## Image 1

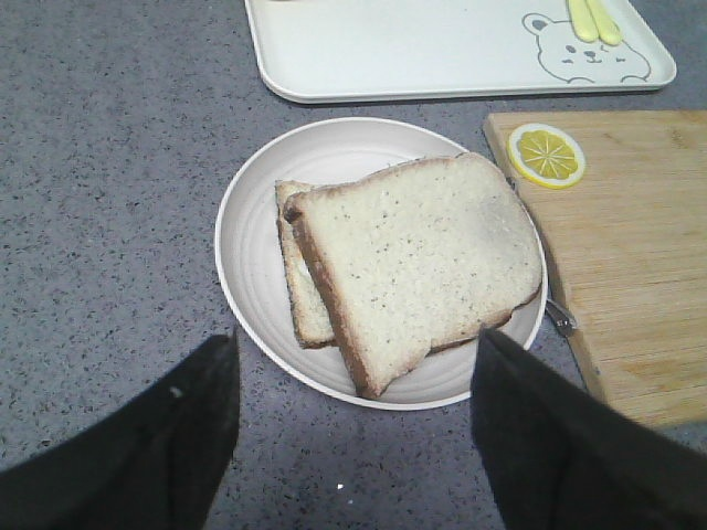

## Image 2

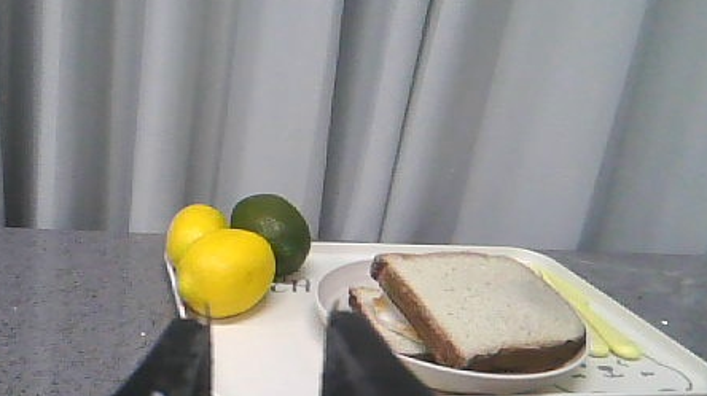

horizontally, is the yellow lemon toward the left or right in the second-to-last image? right
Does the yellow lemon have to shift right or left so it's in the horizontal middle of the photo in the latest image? right
